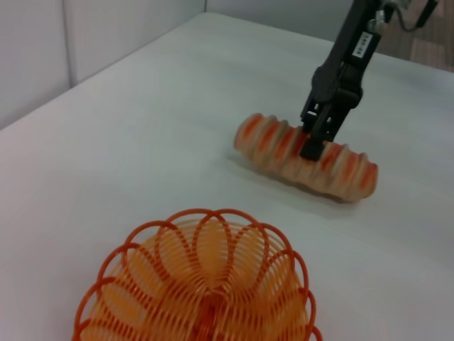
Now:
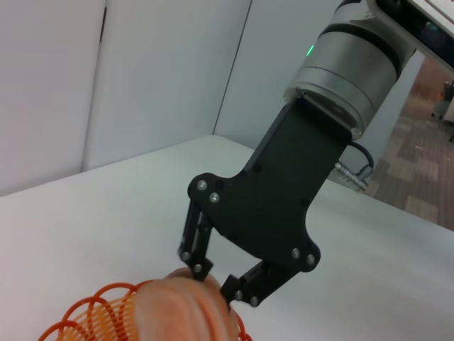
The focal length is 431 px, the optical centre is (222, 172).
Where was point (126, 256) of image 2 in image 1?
[146, 177]
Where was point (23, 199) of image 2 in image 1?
[19, 131]
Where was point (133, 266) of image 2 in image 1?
[157, 187]
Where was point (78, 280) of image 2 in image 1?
[103, 214]
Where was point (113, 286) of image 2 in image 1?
[145, 226]
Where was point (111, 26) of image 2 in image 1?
out of view
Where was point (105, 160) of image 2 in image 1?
[95, 68]
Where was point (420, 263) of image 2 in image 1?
[451, 124]
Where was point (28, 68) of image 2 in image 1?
out of view
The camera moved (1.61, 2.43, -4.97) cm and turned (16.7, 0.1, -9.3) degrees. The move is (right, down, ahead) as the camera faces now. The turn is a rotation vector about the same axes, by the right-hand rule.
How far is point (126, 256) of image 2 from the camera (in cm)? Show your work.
In image 1: (146, 177)
Lens distortion: small
With the camera's turn undone = (146, 177) rotated by (-16.7, -0.1, 9.3) degrees = (132, 293)
Parallax in y = 293 - 256 = 37 px
Pixels from centre = 293 - 172 = 121 px
Depth = (focal length * move down - pixels from centre * move ahead) / parallax = (431 * 2.43 - 121 * (-4.97)) / 37 = (1047.33 - (-601.37)) / 37 = 1648.7 / 37 = 44.6 cm
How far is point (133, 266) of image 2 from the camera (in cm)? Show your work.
In image 1: (157, 187)
Lens distortion: small
With the camera's turn undone = (157, 187) rotated by (-16.7, -0.1, 9.3) degrees = (141, 306)
Parallax in y = 306 - 266 = 40 px
Pixels from centre = 306 - 172 = 134 px
Depth = (focal length * move down - pixels from centre * move ahead) / parallax = (431 * 2.43 - 134 * (-4.97)) / 40 = (1047.33 - (-665.98)) / 40 = 1713.31 / 40 = 42.8 cm
